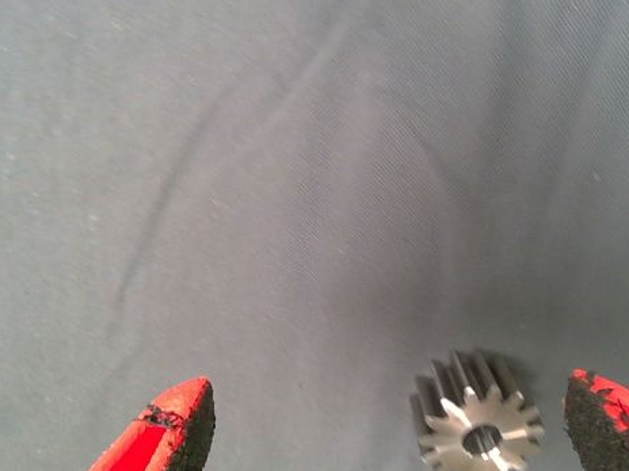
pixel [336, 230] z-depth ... 7.8 in
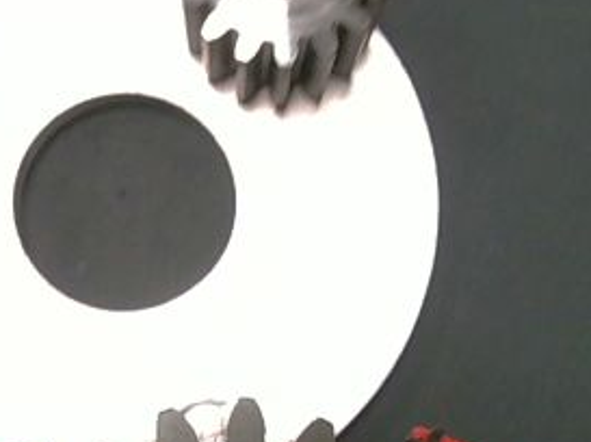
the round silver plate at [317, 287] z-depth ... 7.2 in
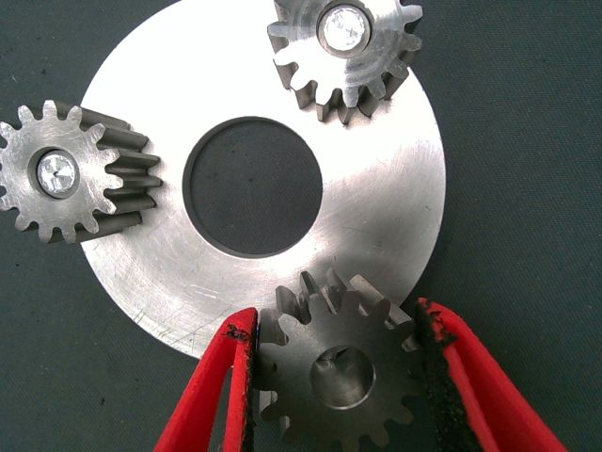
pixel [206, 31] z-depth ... 4.9 in
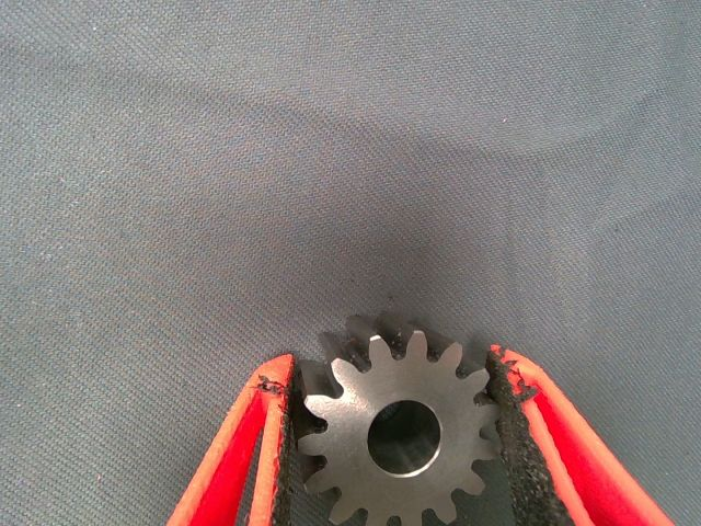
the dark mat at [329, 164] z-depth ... 4.0 in
